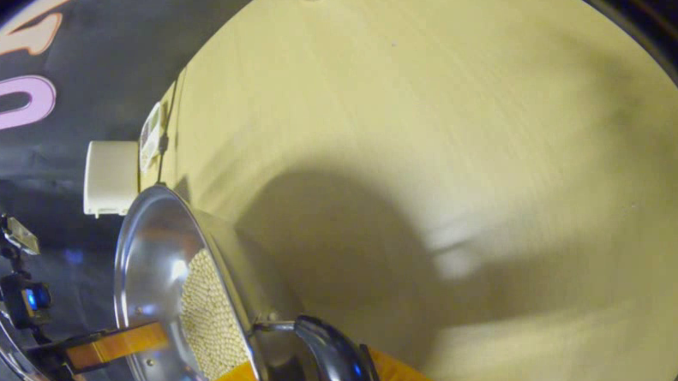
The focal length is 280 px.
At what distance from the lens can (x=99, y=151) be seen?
56.5 centimetres

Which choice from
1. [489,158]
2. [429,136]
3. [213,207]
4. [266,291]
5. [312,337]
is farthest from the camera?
[213,207]

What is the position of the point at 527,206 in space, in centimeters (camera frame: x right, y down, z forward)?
(11.8, 0.5, 14.3)

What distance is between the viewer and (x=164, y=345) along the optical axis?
0.752 feet

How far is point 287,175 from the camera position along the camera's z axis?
268 mm

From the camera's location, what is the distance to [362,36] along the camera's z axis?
230mm

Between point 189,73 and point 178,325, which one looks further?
point 189,73

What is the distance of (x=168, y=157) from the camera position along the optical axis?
495 mm

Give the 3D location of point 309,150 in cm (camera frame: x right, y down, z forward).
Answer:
(-2.6, -4.3, 25.3)

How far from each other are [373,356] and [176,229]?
22.0 cm

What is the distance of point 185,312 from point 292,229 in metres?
0.16

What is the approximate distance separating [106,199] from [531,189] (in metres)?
0.85

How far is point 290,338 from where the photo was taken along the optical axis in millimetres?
108

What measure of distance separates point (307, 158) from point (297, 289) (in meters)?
0.14

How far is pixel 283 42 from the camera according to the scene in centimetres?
30.0

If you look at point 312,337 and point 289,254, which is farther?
point 289,254

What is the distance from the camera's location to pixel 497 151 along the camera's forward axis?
158 mm

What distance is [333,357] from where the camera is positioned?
0.08m

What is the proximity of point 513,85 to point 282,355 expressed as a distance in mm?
231

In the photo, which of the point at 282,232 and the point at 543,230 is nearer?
the point at 543,230

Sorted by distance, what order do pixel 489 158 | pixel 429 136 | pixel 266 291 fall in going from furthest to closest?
pixel 429 136 > pixel 489 158 > pixel 266 291

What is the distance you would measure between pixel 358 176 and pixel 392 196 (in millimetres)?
34

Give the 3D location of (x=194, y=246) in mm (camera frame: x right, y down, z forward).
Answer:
(-138, 56, 232)
